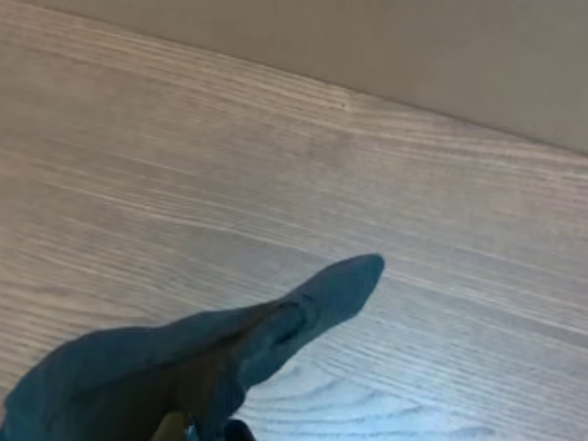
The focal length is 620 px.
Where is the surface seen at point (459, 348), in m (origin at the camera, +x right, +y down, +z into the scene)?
(0.124, 0.098, 0.494)

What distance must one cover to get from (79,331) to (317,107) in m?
0.282

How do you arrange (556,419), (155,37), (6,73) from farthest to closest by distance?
(155,37) → (6,73) → (556,419)

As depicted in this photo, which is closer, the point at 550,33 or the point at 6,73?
the point at 550,33

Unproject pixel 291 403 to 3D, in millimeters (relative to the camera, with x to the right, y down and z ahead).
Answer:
(-3, 134, 457)

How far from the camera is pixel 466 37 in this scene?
0.489m

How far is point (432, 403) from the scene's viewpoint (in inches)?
18.66

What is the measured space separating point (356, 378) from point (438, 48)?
0.263 metres

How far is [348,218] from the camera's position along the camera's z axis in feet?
1.718

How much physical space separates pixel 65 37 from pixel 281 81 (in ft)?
0.672

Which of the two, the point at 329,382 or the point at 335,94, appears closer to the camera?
the point at 329,382

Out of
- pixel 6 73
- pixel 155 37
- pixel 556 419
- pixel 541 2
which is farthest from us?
pixel 155 37

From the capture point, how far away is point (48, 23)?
559mm

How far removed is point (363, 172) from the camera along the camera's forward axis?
543 millimetres

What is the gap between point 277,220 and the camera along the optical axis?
514mm

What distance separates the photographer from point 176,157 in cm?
52.3

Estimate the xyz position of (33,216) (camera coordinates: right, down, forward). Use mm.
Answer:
(-212, -3, 482)

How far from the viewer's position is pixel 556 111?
543mm

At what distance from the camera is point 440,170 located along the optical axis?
1.822ft

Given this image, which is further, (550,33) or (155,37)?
(155,37)

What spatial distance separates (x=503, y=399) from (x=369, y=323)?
0.364 ft

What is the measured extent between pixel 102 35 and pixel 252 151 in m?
0.184

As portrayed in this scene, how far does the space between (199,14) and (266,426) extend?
1.121 feet
